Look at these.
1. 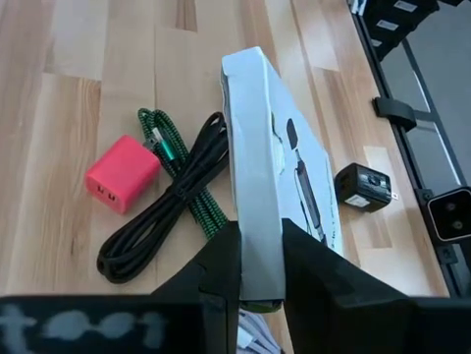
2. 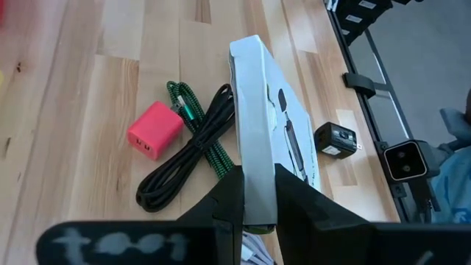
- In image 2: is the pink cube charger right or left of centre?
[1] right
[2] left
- 2
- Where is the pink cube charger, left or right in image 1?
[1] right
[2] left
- 2
